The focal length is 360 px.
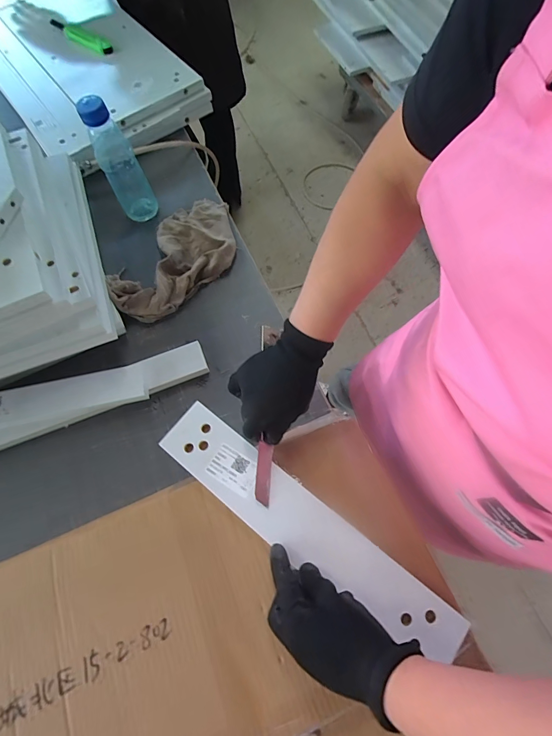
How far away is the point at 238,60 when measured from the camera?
3.897ft

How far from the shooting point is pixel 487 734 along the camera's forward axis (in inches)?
8.24

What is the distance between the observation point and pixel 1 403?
50.0cm

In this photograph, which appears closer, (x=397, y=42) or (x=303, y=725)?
(x=303, y=725)

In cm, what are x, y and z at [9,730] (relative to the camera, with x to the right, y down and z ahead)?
(-25.6, 34.8, 34.3)

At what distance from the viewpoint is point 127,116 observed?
69.6 cm

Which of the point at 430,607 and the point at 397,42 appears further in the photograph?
the point at 397,42

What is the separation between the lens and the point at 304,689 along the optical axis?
348mm

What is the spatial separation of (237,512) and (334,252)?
29.1 centimetres

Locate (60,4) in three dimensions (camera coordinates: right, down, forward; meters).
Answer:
(-0.523, -0.884, 0.869)

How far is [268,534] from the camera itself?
15.21 inches

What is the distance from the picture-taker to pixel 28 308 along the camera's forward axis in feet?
1.400

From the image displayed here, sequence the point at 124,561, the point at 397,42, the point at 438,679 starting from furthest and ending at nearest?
the point at 397,42
the point at 124,561
the point at 438,679

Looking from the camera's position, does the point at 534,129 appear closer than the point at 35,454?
Yes

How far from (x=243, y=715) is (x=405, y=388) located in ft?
1.196

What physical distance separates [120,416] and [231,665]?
1.099ft

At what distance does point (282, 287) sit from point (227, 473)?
3.554 feet

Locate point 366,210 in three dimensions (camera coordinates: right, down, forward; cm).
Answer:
(8.0, -14.0, 31.6)

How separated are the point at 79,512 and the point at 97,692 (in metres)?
0.194

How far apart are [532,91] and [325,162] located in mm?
1669

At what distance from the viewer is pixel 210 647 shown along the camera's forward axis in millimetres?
364

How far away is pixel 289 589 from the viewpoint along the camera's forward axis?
335 millimetres

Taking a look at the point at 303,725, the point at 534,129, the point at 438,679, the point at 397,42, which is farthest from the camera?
the point at 397,42
